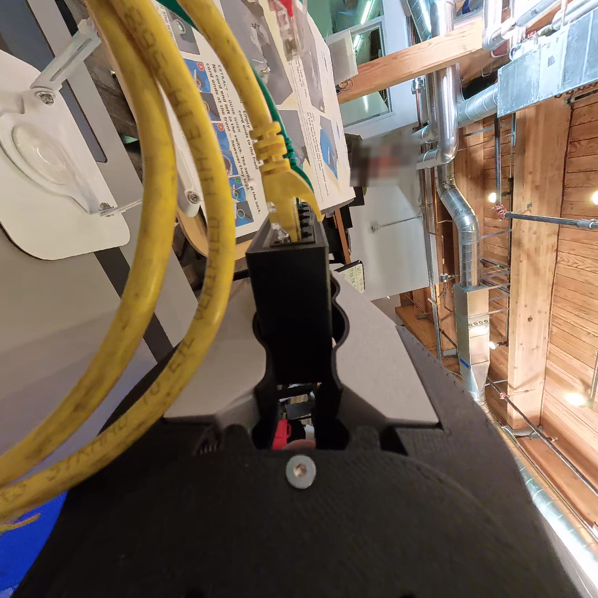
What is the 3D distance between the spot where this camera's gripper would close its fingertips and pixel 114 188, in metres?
0.41

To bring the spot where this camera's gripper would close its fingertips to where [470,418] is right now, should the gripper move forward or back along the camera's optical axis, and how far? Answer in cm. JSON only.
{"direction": "back", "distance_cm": 8.9}

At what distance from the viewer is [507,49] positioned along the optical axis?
187.1 centimetres

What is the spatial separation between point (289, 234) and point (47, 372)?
311 mm

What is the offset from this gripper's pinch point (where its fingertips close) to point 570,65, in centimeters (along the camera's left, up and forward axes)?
(-151.1, 128.6, 124.6)

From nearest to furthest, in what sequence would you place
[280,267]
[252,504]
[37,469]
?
1. [252,504]
2. [280,267]
3. [37,469]

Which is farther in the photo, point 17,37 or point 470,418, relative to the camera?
point 17,37

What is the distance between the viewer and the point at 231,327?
92 mm

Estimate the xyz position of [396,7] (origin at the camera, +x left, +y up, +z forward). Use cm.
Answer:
(-112.8, 336.3, 289.9)

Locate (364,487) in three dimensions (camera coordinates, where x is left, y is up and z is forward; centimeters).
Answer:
(-1.2, -3.6, 4.7)

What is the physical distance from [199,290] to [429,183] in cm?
382.2

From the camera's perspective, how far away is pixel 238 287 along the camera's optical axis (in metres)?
2.77

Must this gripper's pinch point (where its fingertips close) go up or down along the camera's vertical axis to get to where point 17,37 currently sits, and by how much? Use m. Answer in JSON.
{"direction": "up", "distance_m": 0.303}

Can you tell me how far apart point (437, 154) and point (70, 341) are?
11.035 ft

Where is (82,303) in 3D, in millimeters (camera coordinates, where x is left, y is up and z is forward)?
(259, -5, 299)

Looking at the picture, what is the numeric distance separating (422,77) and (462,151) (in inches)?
42.34

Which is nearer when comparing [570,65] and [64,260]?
[64,260]

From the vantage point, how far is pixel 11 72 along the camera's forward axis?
0.28m

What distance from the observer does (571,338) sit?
9.132 feet

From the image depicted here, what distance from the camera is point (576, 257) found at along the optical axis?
250.7cm

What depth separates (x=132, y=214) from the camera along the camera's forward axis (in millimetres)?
422

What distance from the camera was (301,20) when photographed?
0.36 metres

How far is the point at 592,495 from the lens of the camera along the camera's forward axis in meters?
2.84

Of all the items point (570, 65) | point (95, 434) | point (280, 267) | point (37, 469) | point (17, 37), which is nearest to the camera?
point (280, 267)

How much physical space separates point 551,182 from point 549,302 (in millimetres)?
1346

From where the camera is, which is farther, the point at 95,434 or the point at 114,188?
the point at 114,188
